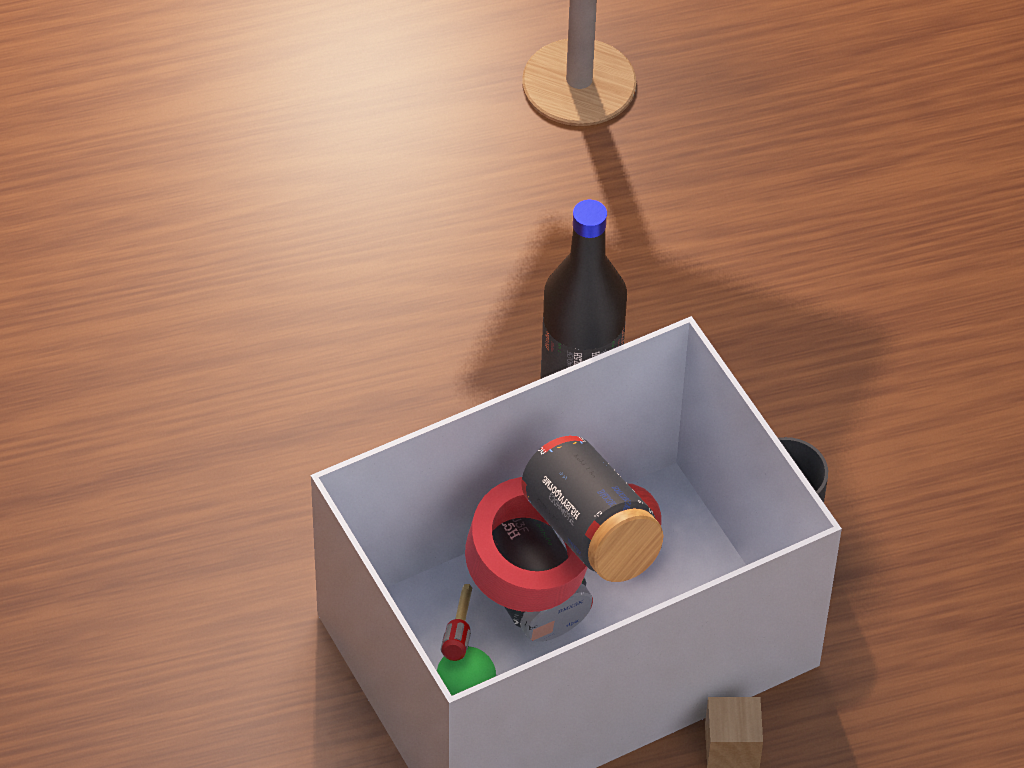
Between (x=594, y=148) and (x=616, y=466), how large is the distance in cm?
42.4

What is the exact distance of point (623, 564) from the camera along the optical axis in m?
3.09

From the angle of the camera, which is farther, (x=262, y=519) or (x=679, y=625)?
(x=262, y=519)

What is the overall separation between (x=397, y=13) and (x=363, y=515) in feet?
2.42

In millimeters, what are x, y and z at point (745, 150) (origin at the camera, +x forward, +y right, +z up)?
(3622, 236, 236)

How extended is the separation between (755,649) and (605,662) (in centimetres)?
18.1

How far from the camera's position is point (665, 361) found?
324.1 centimetres

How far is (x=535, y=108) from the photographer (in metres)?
3.65

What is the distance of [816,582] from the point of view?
3.13m

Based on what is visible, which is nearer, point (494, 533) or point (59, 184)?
point (494, 533)

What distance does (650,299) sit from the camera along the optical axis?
3.50 metres

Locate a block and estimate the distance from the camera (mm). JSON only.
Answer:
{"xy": [733, 732], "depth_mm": 3158}

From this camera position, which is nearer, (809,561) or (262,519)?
(809,561)

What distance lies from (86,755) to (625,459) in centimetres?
56.9

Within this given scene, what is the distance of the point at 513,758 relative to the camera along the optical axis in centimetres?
309.7

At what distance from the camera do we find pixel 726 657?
10.345 ft

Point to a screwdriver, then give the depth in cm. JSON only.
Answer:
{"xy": [458, 629], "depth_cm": 318.5}

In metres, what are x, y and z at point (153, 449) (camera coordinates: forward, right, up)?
(3.387, -0.339, -0.062)

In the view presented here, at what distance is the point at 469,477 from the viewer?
10.577ft
